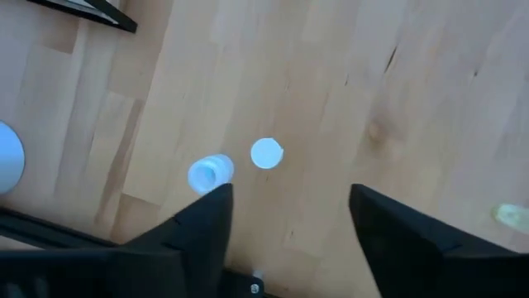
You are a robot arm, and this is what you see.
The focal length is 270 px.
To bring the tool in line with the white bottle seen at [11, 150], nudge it left.
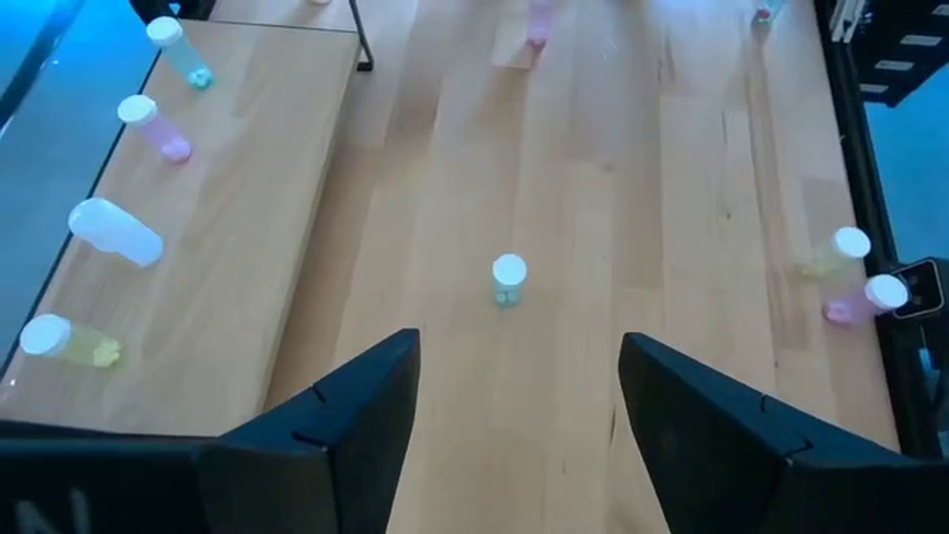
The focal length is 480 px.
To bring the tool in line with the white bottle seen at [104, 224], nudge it left.
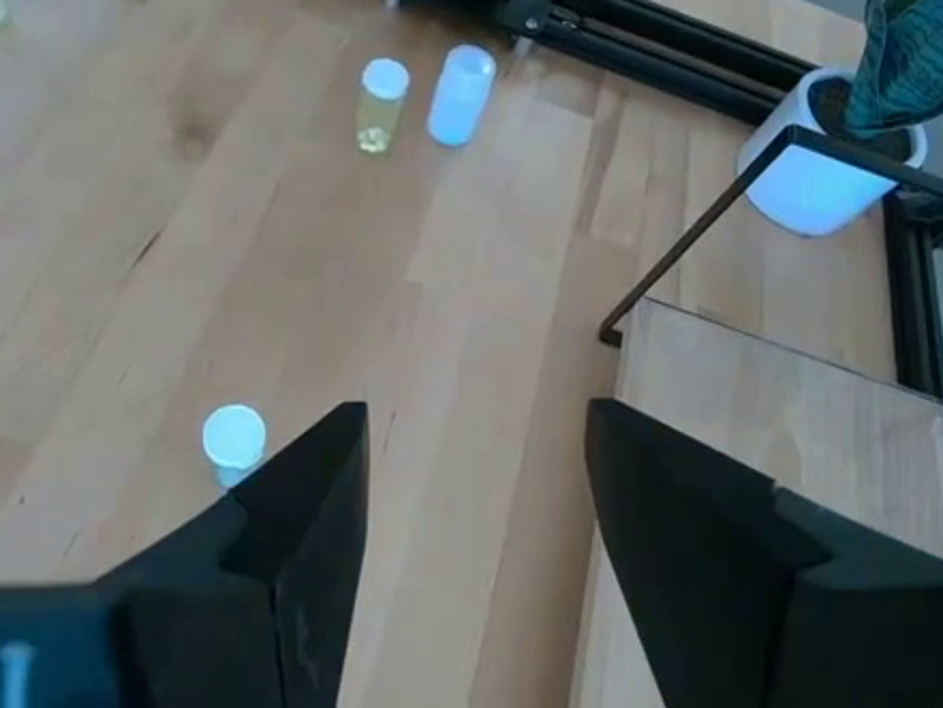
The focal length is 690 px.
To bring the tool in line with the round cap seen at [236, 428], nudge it left.
